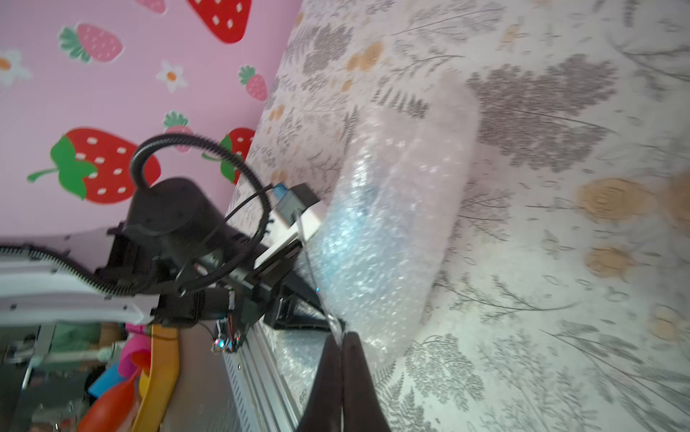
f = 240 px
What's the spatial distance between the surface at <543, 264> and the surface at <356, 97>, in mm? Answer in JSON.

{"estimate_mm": 316}

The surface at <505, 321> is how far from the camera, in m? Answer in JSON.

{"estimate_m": 0.188}

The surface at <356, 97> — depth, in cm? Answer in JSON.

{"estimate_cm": 38.4}

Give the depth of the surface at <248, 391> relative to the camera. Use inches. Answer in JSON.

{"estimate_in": 16.5}

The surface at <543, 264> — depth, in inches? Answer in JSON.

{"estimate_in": 7.1}

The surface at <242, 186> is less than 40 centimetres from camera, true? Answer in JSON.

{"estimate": false}

